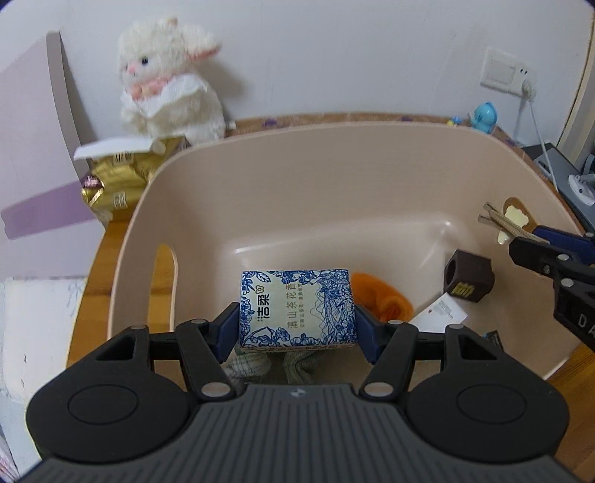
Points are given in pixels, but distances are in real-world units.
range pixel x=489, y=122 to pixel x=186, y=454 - 0.590 metres.
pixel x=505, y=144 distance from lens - 0.421 metres.
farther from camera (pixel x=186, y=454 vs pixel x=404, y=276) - Pixel x=404, y=276.
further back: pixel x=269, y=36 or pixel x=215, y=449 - Pixel x=269, y=36.
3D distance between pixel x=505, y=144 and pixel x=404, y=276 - 0.429 metres.
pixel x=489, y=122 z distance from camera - 0.399 metres.
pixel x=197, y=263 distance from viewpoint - 0.230 metres.
